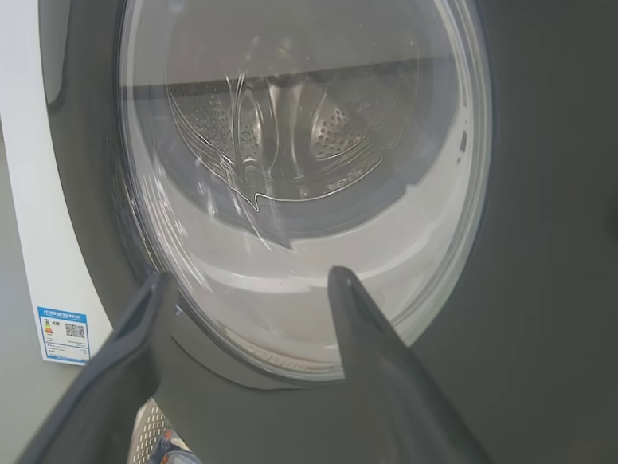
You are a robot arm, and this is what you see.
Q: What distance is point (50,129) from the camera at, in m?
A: Estimated at 0.344 meters.
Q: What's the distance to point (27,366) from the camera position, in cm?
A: Looks like 55.2 centimeters.
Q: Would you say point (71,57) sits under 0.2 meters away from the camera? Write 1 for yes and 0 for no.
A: 0
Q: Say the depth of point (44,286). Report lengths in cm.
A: That's 47.3 centimeters.
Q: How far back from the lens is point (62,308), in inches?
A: About 19.4 inches.
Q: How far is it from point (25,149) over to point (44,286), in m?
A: The distance is about 0.187 meters.
